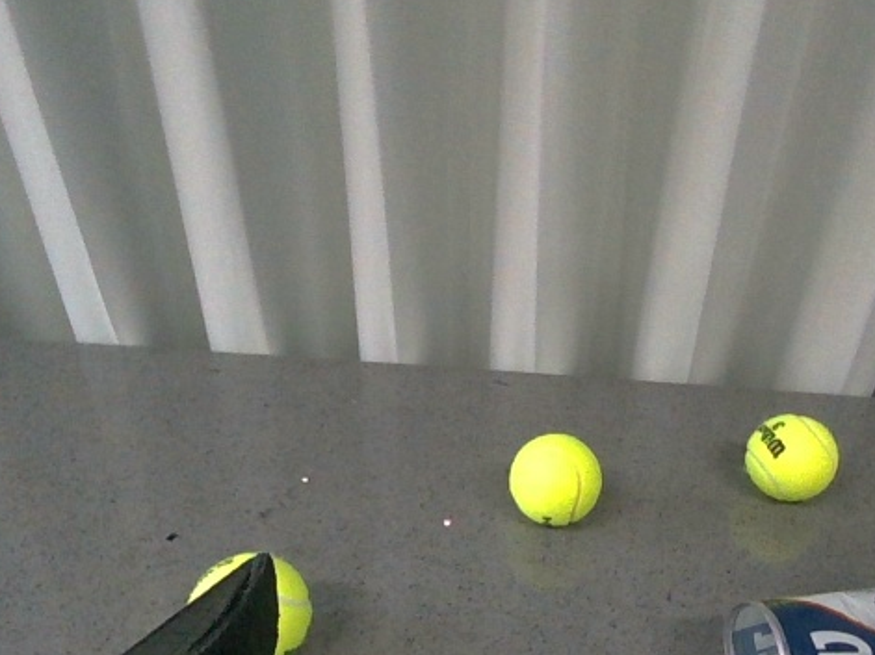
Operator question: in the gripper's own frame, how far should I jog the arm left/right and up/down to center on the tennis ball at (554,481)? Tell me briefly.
It's 2.6 centimeters right and 22.3 centimeters down.

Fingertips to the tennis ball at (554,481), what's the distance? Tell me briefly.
The tennis ball at (554,481) is 42.3 centimeters away.

